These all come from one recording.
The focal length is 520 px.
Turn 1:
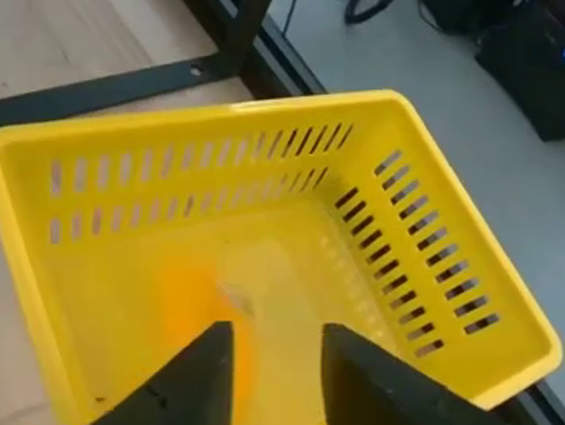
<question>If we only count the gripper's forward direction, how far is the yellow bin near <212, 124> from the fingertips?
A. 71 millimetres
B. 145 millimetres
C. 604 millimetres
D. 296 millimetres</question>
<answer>A</answer>
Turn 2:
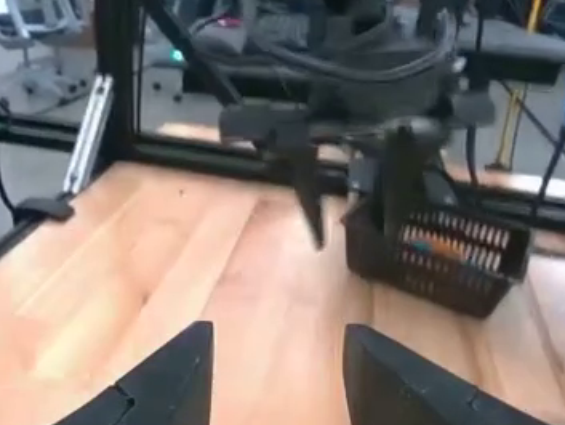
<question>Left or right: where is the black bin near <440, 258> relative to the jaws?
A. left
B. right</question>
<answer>B</answer>
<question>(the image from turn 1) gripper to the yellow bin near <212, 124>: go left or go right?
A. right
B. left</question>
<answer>B</answer>
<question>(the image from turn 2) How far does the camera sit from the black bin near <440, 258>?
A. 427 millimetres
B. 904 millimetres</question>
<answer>A</answer>
